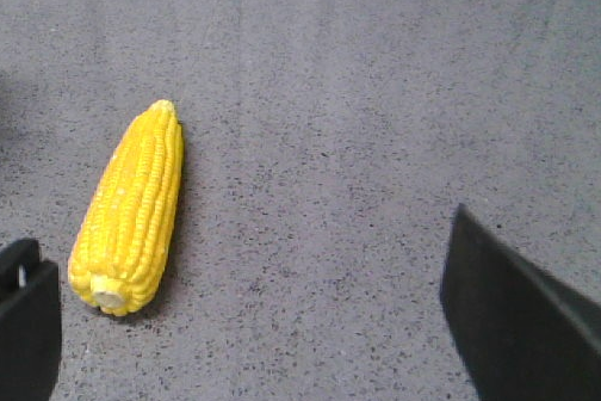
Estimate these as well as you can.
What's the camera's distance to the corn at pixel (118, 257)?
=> Approximately 305 millimeters
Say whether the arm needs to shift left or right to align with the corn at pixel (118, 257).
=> Left
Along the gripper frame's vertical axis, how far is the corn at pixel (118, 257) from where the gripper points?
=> Down: 105 millimeters
